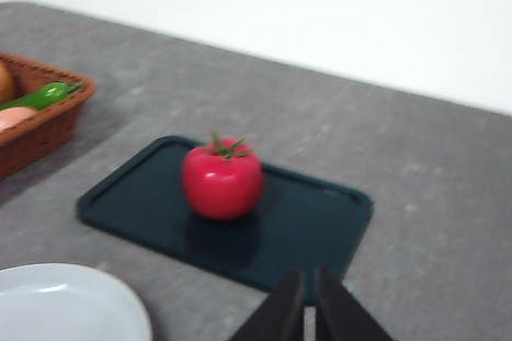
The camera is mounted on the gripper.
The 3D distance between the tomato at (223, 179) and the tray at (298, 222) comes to 9.4 centimeters.
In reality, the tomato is 7.5 centimeters wide.
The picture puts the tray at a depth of 49.4 centimeters.
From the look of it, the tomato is 44.6 centimeters from the camera.
